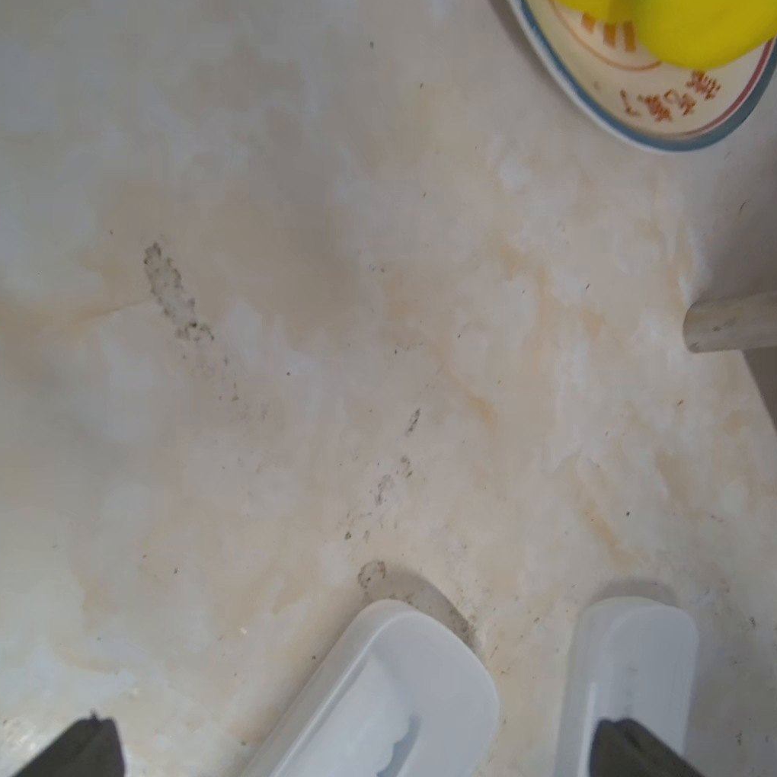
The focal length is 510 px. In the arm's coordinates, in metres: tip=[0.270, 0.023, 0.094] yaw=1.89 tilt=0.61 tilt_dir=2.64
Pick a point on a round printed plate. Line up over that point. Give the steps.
Round printed plate: at (665, 107)
Where the gripper would land: (227, 593)
Gap right in the picture: about 0.189 m
Gap up in the picture: about 0.179 m
Picture right, in the arm's axes = (cos(yaw), sin(yaw)) = (cos(1.89), sin(1.89)) = (-0.314, 0.949)
Picture up, in the arm's axes = (-sin(yaw), cos(yaw)) = (-0.949, -0.314)
Move = gap right * picture right + gap up * picture up = 0.189 * (-0.314, 0.949) + 0.179 * (-0.949, -0.314) = (-0.229, 0.123) m
Goal = tip + move = (0.270, 0.023) + (-0.229, 0.123) = (0.041, 0.146) m
Length of the move = sqrt((-0.229)^2 + 0.123^2) = 0.260 m
Lined up to begin with (within 0.02 m)? 0.260 >= 0.02, so no
